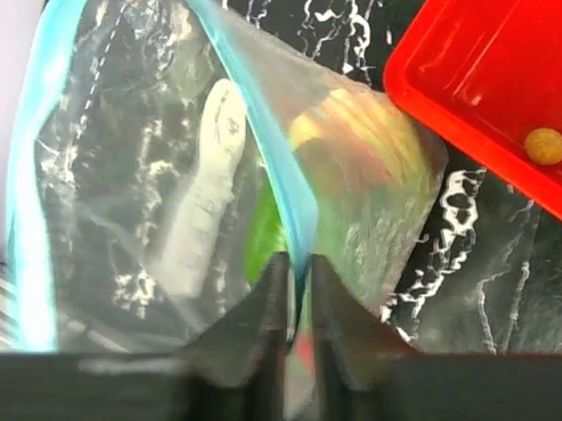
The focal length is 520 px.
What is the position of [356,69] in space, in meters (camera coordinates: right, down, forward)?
(0.058, -0.108, 0.396)

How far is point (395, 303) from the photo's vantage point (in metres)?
0.377

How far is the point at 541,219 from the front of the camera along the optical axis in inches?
12.72

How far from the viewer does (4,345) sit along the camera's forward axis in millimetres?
660

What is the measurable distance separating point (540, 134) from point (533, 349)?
0.137 metres

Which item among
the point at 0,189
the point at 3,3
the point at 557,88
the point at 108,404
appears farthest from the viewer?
the point at 0,189

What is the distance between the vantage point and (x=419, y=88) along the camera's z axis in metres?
0.298

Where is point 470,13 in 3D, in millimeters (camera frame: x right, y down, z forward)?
(112, -116, 299)

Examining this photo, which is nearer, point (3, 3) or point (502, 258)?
point (502, 258)

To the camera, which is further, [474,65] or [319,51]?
[319,51]

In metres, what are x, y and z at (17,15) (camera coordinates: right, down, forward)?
(-0.325, -0.241, 0.648)

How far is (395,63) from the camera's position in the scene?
0.297 m

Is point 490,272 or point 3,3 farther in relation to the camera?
point 3,3

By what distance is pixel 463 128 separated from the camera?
0.275 meters

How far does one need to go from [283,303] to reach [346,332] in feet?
0.087

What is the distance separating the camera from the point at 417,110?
0.946 feet

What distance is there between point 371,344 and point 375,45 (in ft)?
1.124

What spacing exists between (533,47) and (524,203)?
10.0 centimetres

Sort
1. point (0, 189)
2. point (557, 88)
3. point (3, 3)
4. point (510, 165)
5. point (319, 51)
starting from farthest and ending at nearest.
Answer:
point (0, 189)
point (3, 3)
point (319, 51)
point (557, 88)
point (510, 165)

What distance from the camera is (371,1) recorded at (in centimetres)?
39.0

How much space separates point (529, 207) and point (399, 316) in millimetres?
119

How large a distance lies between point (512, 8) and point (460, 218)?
0.464 ft

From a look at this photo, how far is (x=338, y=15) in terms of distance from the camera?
0.406m
